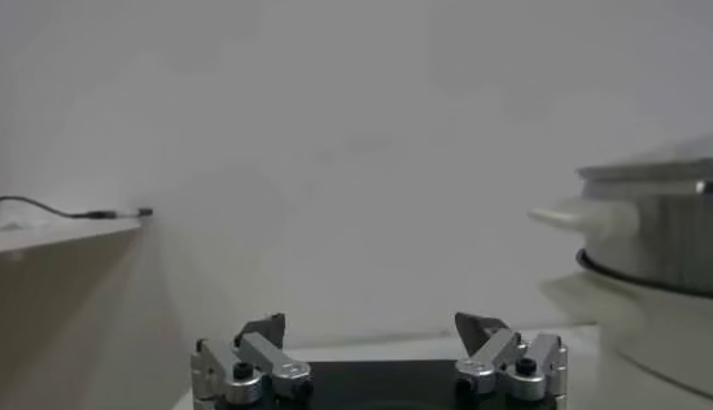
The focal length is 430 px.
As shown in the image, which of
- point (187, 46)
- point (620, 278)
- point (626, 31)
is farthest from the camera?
point (187, 46)

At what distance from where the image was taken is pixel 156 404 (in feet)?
2.080

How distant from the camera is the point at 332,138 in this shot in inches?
24.14

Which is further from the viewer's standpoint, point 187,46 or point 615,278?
point 187,46

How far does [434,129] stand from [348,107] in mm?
126

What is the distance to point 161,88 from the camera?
2.065 ft

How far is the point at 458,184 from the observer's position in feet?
1.979

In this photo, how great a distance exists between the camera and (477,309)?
603mm

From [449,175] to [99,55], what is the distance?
548mm

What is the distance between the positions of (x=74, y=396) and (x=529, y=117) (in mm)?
798

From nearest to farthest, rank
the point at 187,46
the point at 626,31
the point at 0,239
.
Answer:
the point at 0,239 → the point at 626,31 → the point at 187,46

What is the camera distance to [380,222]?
0.611m

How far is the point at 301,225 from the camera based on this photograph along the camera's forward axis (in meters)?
0.619

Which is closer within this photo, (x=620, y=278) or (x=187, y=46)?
(x=620, y=278)

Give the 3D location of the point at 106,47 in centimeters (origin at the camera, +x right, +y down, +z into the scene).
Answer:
(-37.3, -23.5, 63.3)

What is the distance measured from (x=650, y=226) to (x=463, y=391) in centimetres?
17.4

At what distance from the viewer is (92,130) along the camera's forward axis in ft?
2.094

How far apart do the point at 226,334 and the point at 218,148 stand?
275 millimetres

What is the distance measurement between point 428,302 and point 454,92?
0.973 feet

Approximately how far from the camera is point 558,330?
1.923 feet

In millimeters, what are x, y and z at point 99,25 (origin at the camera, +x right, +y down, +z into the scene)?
(-384, -267, 632)

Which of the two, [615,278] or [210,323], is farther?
[210,323]

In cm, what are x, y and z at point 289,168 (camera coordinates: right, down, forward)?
(-9.7, -5.3, 61.9)
